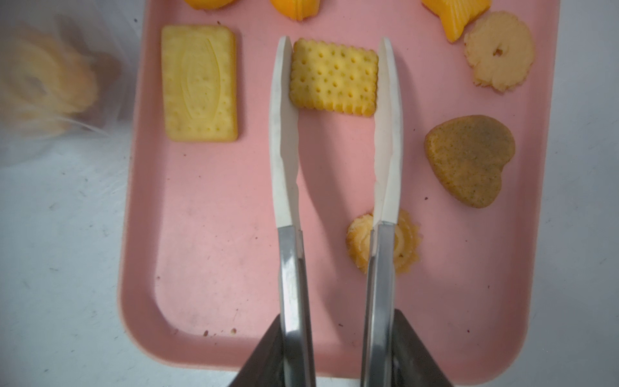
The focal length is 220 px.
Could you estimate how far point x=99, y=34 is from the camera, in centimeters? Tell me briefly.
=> Close to 12.3 cm.
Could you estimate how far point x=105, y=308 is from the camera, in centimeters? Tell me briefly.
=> Close to 12.1 cm.
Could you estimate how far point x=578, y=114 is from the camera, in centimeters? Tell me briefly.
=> Close to 14.4 cm.
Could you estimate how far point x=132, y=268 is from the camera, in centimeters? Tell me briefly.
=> Close to 11.6 cm.
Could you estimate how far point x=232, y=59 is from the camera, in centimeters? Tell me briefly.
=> Close to 11.9 cm.
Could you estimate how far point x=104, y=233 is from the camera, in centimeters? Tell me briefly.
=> Close to 12.2 cm.
